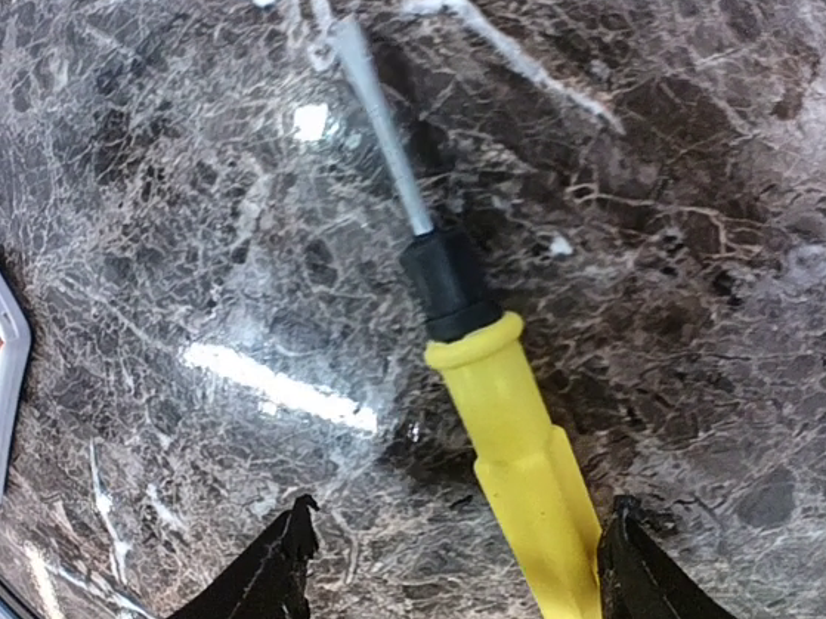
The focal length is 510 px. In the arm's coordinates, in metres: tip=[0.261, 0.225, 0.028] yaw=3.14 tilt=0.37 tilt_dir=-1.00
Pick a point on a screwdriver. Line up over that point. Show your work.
Screwdriver: pixel (528, 470)
Where the gripper would land: (470, 496)
Gap right in the picture ~ 0.014 m
Gap up in the picture ~ 0.018 m
Picture right, in the arm's axes = (cos(yaw), sin(yaw)) = (cos(3.14), sin(3.14)) = (-1.000, 0.002)
Picture up, in the arm's axes = (-sin(yaw), cos(yaw)) = (-0.002, -1.000)
Move = gap right * picture right + gap up * picture up = 0.014 * (-1.000, 0.002) + 0.018 * (-0.002, -1.000) = (-0.014, -0.018) m
Goal = tip + move = (0.261, 0.225) + (-0.014, -0.018) = (0.247, 0.207) m
Distance to move = sqrt((-0.014)**2 + (-0.018)**2) = 0.023 m
Lined up before the move (within 0.02 m)? 0.023 >= 0.02, so no
